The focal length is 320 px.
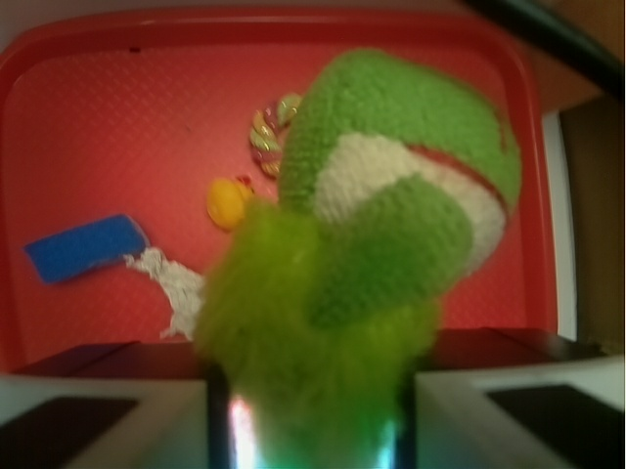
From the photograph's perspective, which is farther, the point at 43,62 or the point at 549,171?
the point at 549,171

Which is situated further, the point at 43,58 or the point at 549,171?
the point at 549,171

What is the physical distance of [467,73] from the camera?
0.816ft

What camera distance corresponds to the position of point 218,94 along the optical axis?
0.221 m

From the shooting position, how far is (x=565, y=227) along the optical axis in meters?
0.265

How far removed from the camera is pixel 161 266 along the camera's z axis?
7.98 inches

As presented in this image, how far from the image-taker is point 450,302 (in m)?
0.246

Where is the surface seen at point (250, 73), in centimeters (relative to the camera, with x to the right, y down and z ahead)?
(-3.3, -11.7, 22.4)

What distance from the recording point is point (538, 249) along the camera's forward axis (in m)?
0.244

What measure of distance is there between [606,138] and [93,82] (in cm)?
38.4

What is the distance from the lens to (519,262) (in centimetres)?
25.5

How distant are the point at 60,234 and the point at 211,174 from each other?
0.106 meters

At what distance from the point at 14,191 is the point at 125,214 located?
78 mm

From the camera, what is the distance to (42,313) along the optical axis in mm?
204

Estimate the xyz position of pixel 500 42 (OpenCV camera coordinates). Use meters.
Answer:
(0.163, -0.158, 0.241)

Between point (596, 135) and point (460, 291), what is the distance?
0.170 m

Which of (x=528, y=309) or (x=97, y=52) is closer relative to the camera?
(x=97, y=52)

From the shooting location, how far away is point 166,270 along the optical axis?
0.203 meters

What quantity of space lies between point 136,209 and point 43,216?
6.2cm

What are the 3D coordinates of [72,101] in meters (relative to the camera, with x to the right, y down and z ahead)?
(-0.152, -0.094, 0.206)

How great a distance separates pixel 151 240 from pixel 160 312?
0.159ft
